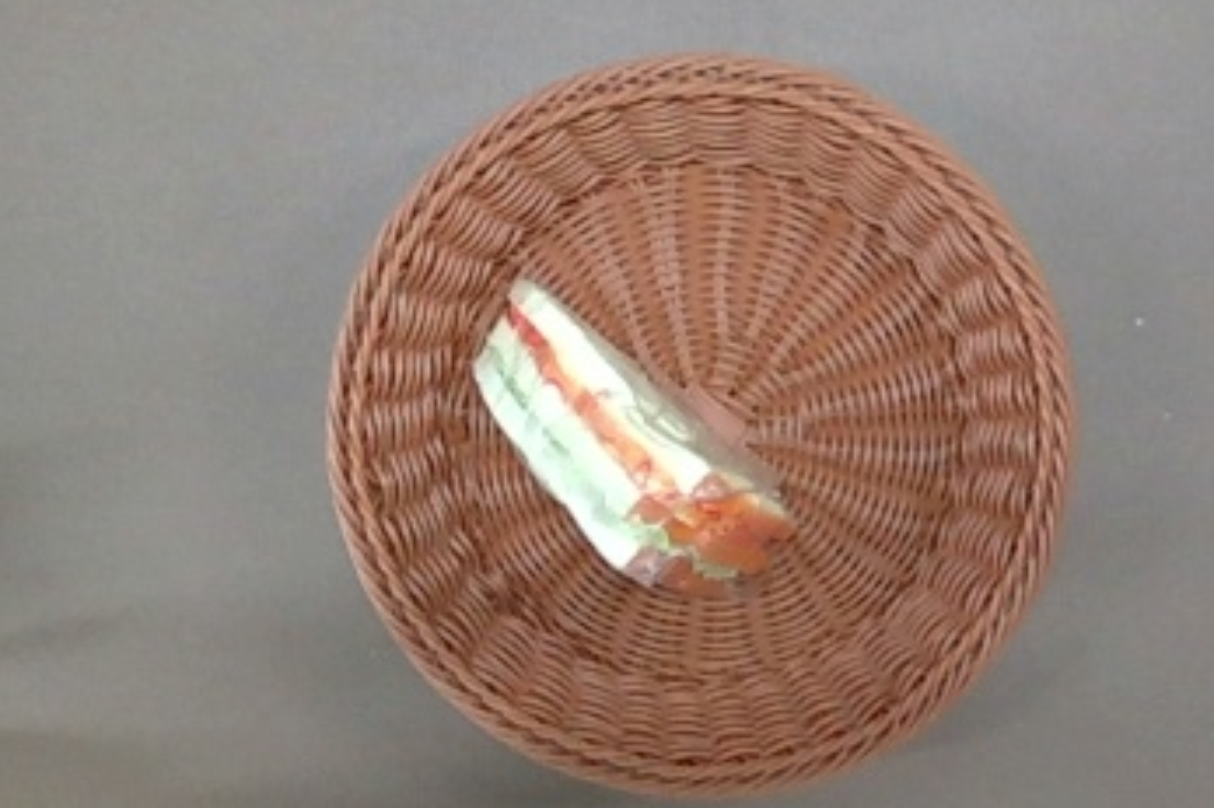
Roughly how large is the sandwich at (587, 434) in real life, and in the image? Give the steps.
Actual span ≈ 14.2 cm
Opposite edges: (485, 347), (748, 572)
Span in pixels = √((748 - 485)² + (572 - 347)²) = 346 px
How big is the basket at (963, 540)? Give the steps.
Actual span ≈ 29.1 cm
Opposite edges: (327, 424), (1072, 424)
Span in pixels = 1072 - 327 = 745 px
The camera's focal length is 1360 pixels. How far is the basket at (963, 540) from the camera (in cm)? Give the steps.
Depth = focal length × actual span / span in pixels = 1360 × 29.1 / 745 = 53.1 cm
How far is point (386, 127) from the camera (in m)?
0.567
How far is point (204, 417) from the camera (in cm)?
58.5
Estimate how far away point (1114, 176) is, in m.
0.573
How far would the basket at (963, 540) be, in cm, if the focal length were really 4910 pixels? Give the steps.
Depth = focal length × actual span / span in pixels = 4910 × 29.1 / 745 = 191.8 cm
